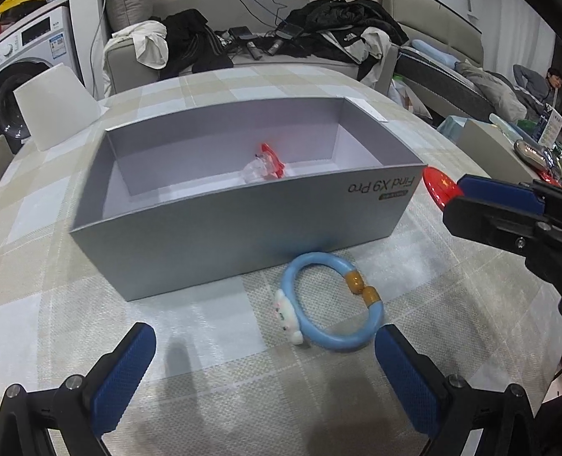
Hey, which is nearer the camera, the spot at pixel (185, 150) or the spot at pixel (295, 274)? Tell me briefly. Should be the spot at pixel (295, 274).
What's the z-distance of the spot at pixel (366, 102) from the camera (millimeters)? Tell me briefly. Roughly 365 millimeters from the viewpoint.
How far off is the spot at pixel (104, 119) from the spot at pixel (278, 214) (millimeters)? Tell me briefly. Close to 361 millimeters.
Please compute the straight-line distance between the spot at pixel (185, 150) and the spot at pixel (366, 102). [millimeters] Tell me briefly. ~318 millimeters
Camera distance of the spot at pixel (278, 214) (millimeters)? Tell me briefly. It's 119 millimeters away.
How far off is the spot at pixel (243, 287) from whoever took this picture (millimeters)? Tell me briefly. Looks like 138 millimeters.
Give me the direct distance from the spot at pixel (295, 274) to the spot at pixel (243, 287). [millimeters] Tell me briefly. About 30 millimeters.
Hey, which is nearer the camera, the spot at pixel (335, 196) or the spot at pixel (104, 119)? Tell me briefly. The spot at pixel (335, 196), I think.
